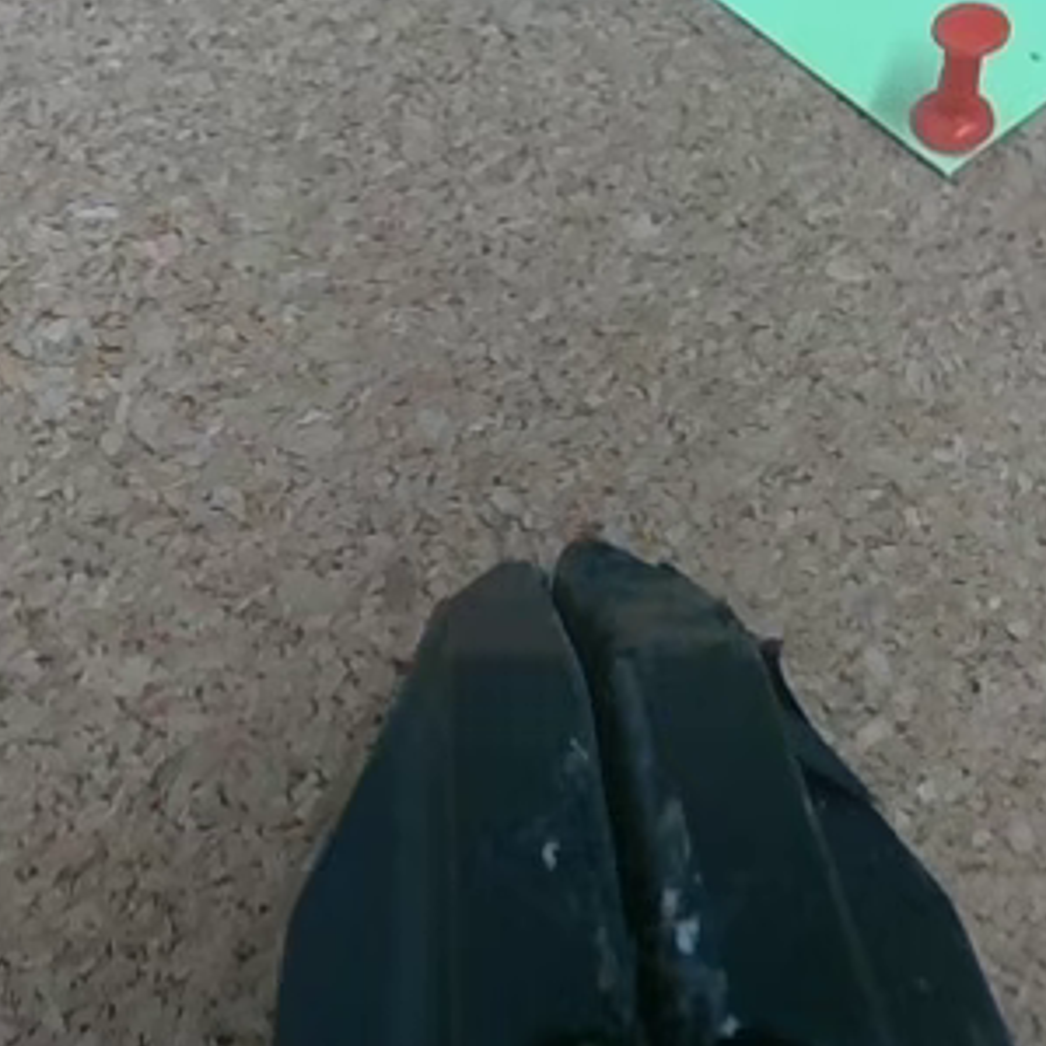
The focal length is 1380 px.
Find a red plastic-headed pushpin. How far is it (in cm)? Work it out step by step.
Location: (956, 75)
Edge pixels: (948, 156), (970, 0)
Apparent size = sqrt((970 - 948)^2 + (156 - 0)^2) = 158 px
True size: about 1.5 cm
Depth = focal length * true size / apparent size = 1380 * 1.5 / 158 = 13.1 cm
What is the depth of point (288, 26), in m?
0.137
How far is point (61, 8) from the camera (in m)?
0.136
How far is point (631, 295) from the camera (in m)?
0.123
